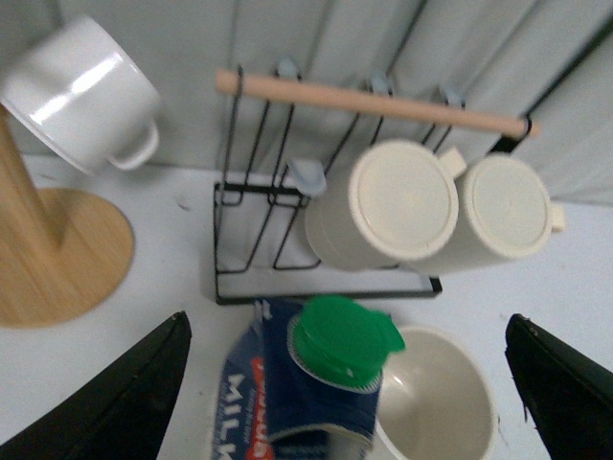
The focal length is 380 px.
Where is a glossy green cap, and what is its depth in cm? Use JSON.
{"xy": [345, 342], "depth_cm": 11.5}
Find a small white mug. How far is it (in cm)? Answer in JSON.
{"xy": [80, 91], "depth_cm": 20.8}
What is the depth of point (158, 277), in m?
0.32
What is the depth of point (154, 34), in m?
0.25
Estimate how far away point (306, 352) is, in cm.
11.4
